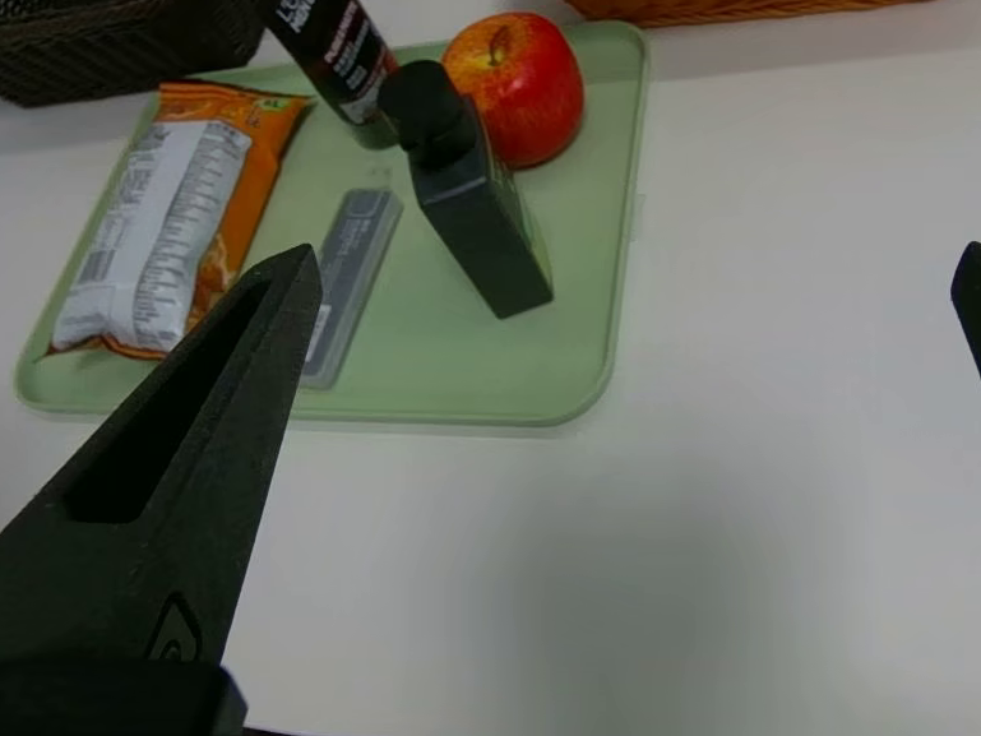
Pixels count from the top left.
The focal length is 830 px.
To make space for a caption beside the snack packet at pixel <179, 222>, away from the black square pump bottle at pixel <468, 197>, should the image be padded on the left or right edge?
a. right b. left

b. left

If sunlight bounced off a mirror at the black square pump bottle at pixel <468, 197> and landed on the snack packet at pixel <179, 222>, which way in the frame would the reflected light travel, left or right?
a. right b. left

b. left

